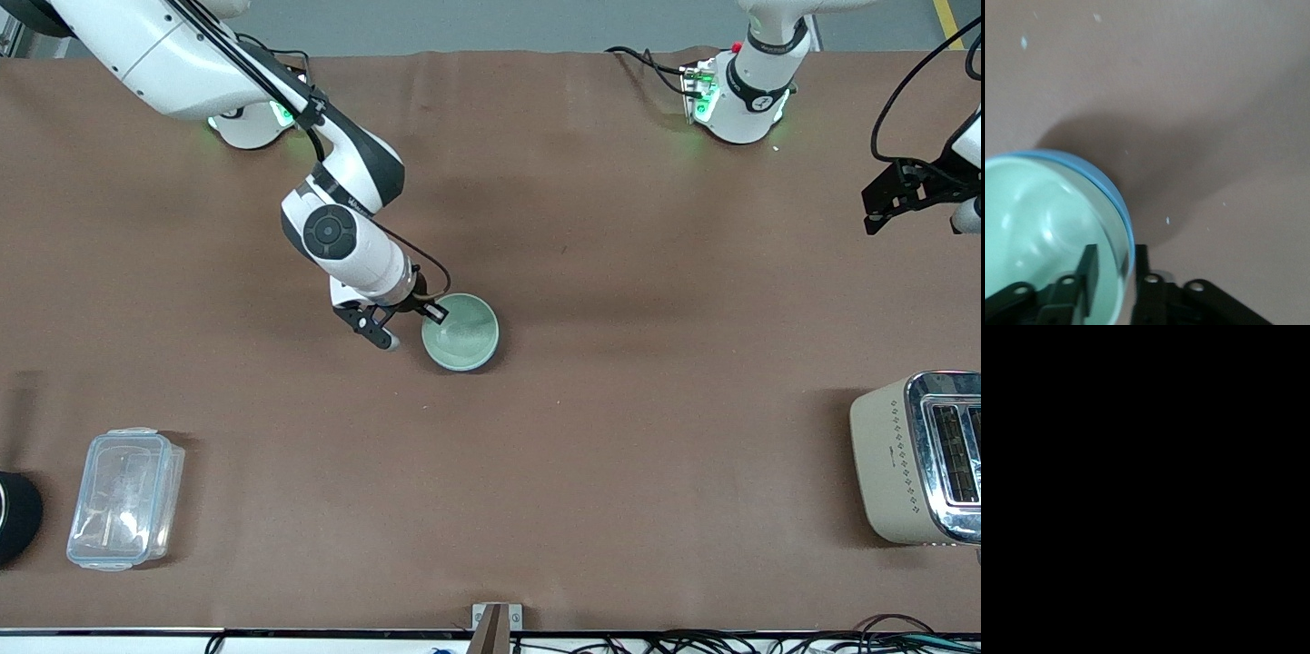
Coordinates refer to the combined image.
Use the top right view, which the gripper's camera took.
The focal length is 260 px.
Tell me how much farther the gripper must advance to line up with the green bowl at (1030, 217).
1.5 in
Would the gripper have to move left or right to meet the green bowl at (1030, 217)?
left
